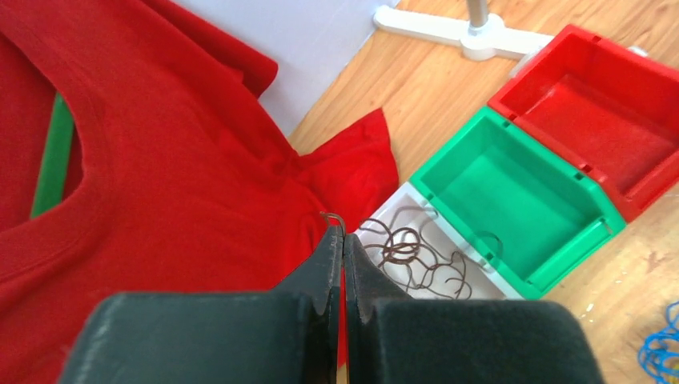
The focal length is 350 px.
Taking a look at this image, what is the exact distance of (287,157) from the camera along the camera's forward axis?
554 mm

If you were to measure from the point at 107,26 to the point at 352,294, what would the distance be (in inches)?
13.28

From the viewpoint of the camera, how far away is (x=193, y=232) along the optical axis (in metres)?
0.296

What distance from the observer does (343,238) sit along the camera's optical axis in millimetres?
133

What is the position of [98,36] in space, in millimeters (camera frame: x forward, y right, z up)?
(279, -202, 130)

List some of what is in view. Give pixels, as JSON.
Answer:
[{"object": "brown cable", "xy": [408, 256]}]

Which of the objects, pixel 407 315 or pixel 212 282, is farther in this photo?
pixel 212 282

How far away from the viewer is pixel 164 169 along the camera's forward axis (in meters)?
0.293

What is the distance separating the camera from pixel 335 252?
0.115 m

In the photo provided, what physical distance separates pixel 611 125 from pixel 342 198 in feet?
1.099

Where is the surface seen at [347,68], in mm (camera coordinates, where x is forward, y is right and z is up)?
(605, 4, 223)

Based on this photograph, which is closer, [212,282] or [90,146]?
[90,146]

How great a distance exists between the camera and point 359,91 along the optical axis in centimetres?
57.8

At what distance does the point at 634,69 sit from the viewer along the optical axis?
1.096ft

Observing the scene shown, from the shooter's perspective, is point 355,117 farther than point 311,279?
Yes

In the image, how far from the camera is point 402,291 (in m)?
0.085

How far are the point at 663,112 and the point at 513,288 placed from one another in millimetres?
235

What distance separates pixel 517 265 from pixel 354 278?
36.4cm
